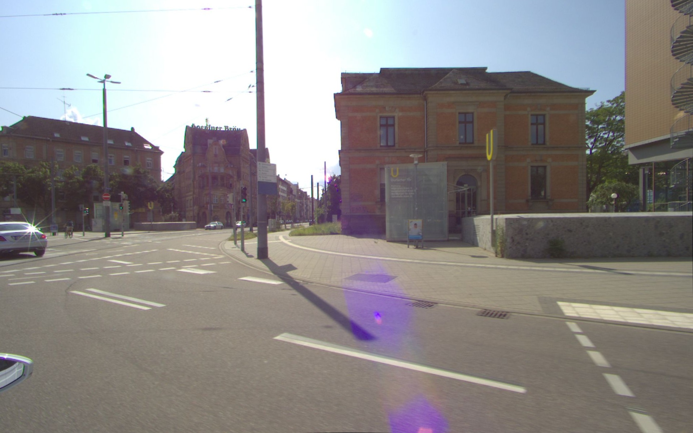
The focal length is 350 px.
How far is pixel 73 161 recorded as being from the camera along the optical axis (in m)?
64.8

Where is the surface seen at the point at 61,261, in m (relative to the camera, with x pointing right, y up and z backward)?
(-10.32, -1.34, -12.80)

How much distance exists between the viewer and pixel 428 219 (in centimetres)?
1975

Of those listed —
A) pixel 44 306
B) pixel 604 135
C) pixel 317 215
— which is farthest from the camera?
pixel 317 215

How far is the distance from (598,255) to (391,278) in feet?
24.1

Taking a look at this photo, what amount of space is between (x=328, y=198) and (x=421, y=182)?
56.1 m

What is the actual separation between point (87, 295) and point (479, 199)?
1036 inches

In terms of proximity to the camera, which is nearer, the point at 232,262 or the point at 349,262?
the point at 349,262

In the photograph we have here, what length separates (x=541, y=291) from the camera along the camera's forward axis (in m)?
7.56

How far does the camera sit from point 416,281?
895cm

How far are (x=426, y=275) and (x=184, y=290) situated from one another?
6008mm

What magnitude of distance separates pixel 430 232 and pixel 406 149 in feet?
35.8

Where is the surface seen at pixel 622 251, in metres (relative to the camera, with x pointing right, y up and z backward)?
(8.94, -0.88, -11.50)

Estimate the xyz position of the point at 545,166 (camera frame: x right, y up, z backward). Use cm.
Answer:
(1625, 442, -2901)

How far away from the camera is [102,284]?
8532mm

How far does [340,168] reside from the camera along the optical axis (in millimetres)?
28680

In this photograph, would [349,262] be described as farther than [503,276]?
Yes

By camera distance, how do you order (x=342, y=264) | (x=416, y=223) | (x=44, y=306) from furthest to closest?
(x=416, y=223), (x=342, y=264), (x=44, y=306)

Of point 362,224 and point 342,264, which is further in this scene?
point 362,224

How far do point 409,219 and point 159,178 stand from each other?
73.2 metres

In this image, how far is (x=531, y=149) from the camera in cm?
2861

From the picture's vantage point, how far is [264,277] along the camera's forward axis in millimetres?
10034

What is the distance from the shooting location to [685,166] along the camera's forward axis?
25404 mm
